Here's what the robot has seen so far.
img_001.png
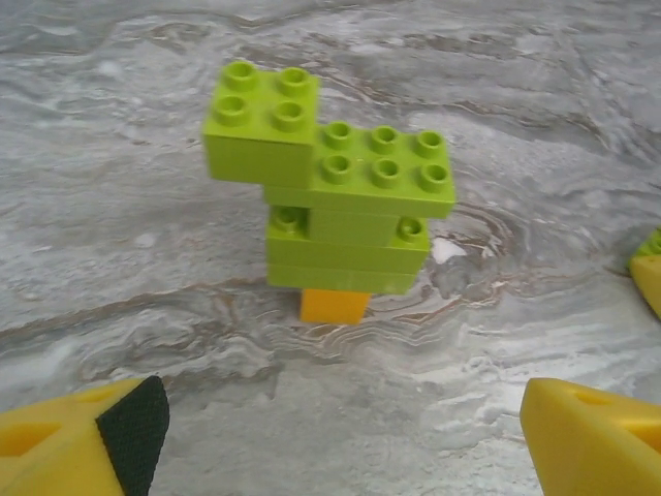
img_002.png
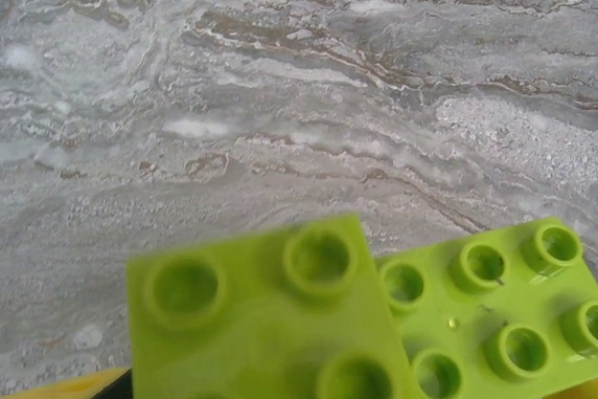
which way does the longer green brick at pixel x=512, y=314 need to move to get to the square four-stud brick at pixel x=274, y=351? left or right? Left
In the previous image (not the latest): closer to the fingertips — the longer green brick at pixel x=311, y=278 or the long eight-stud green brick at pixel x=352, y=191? The long eight-stud green brick
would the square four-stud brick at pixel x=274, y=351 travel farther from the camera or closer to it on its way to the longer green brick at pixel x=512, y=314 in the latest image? Farther
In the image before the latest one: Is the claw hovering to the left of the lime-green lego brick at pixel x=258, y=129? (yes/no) No
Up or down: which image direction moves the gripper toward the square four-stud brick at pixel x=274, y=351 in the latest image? Up
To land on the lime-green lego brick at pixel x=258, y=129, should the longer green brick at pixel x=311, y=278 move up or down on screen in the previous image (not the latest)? Up
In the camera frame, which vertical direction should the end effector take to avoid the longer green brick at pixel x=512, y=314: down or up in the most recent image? Down
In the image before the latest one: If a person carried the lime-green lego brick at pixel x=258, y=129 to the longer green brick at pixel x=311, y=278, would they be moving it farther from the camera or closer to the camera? Farther
